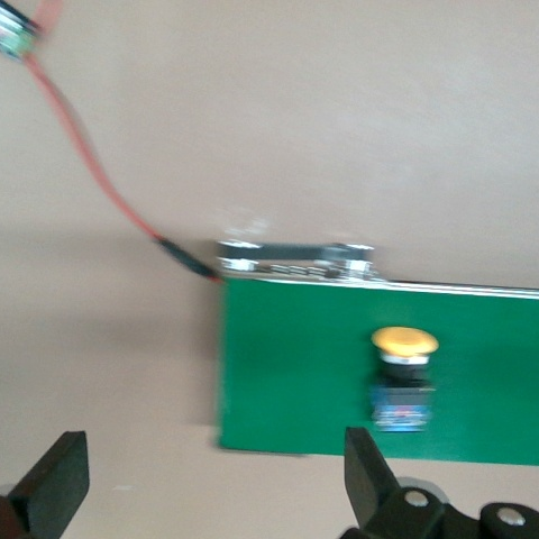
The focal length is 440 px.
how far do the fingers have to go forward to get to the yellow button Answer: 17.7 centimeters
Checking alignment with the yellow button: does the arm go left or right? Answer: right
